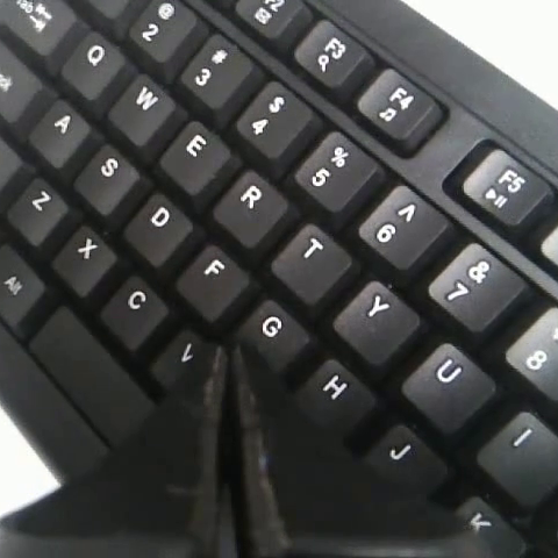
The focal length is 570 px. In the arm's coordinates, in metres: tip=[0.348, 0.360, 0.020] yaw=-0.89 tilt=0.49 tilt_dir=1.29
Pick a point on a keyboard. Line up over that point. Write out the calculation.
Keyboard: pixel (124, 185)
Spot straight below the gripper: (244, 402)
Offset right in the image ≈ -0.032 m
Offset up in the image ≈ 0.052 m
Image right, in the arm's axes = (cos(yaw), sin(yaw)) = (cos(-0.89), sin(-0.89)) = (0.629, -0.777)
Image up, in the arm's axes = (-sin(yaw), cos(yaw)) = (0.777, 0.629)
Move = offset right · image right + offset up · image up = -0.032 · (0.629, -0.777) + 0.052 · (0.777, 0.629) = (0.020, 0.058) m
Target = tip + move = (0.348, 0.360) + (0.020, 0.058) = (0.368, 0.418) m
Length of the move = √(0.020² + 0.058²) = 0.061 m
Lined up before the move (within 0.02 m)? 0.061 ≥ 0.02, so no
